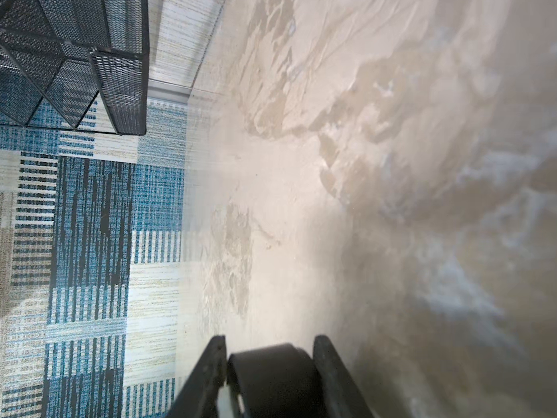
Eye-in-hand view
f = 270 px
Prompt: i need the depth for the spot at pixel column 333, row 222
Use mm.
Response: 112

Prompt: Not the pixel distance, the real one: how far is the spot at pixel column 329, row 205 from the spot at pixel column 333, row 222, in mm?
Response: 7

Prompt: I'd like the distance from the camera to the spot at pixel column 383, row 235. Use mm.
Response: 89

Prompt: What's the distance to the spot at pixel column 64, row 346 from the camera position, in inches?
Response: 21.5

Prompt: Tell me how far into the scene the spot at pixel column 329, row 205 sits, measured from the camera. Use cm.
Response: 11.4

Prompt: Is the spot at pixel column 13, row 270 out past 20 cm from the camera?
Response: Yes.

